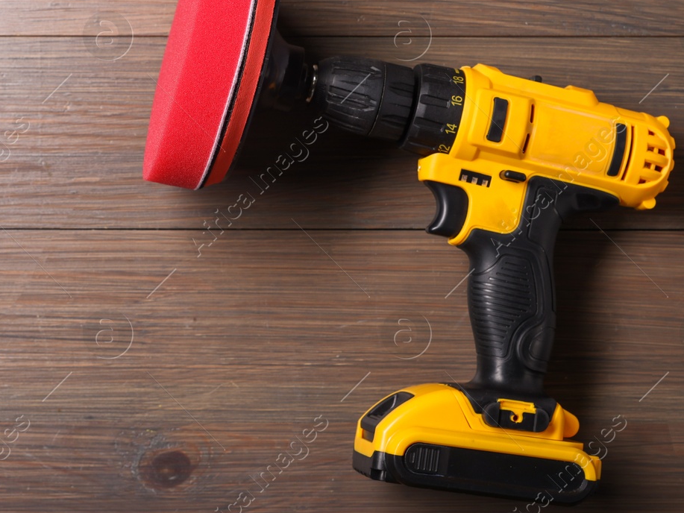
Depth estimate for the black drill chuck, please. It's 49.2 cm away.
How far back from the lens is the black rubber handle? 49.8 cm.
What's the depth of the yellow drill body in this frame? Looks like 49.3 cm.
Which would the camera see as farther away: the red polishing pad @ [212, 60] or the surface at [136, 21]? My answer is the surface at [136, 21].
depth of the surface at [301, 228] Its depth is about 55.4 cm.
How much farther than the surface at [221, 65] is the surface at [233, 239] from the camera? Just about 9.4 cm.
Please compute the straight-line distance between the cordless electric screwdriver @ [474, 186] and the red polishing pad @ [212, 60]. About 15.1 cm.
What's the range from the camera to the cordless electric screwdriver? Its depth is about 50.1 cm.
